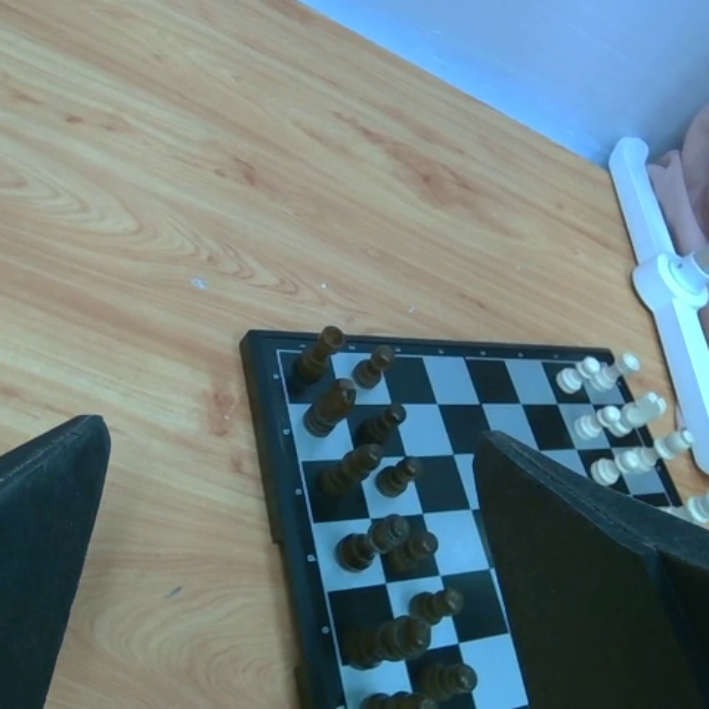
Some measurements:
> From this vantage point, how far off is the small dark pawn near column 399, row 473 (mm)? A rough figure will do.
315 millimeters
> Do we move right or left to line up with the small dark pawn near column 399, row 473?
Right
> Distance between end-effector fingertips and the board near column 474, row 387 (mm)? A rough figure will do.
265 millimeters
